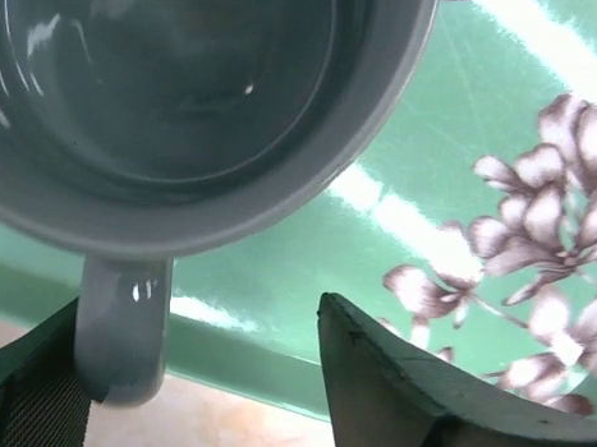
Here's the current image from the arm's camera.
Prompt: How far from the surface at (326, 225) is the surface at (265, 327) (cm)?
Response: roughly 4.0 cm

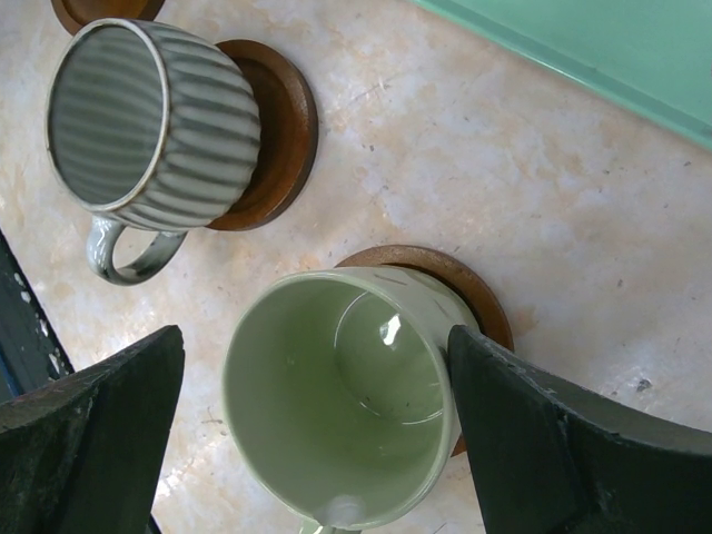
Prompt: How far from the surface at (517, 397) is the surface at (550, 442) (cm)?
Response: roughly 1.4 cm

